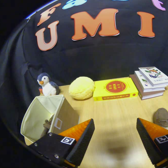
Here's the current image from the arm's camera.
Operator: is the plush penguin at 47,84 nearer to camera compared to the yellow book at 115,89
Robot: No.
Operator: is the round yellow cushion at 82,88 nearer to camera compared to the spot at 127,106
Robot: No.
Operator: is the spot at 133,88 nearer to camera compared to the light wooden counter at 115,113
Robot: No.
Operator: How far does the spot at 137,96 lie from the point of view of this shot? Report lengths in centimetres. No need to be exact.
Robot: Approximately 40 cm.
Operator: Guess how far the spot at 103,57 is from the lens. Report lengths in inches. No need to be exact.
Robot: Approximately 24 in.
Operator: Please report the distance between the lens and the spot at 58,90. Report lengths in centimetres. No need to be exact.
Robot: Approximately 65 cm.
